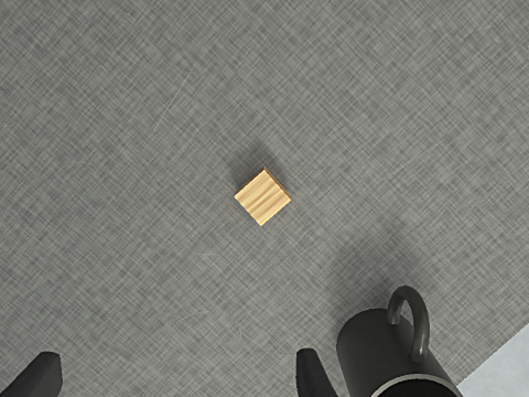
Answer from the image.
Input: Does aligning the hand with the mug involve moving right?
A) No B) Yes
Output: B
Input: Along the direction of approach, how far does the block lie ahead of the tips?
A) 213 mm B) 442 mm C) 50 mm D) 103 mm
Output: A
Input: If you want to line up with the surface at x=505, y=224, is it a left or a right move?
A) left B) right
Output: B
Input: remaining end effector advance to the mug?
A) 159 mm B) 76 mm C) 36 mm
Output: A
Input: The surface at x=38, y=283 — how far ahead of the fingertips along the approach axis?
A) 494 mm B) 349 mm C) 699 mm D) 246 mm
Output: D
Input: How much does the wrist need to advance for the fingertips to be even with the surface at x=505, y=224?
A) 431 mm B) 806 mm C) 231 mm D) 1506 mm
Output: C
